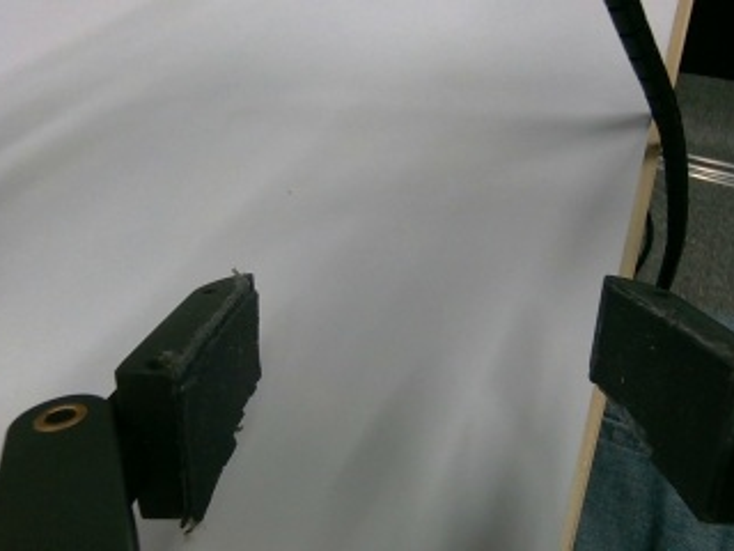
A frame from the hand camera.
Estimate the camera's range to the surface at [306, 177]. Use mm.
roughly 212 mm
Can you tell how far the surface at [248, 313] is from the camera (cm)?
roughly 9.4 cm
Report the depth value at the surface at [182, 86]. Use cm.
roughly 26.5 cm
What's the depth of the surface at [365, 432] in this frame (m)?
roughly 0.140 m
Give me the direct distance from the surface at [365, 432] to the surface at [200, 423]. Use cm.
roughly 7.3 cm
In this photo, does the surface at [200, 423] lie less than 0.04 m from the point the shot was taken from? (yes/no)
no
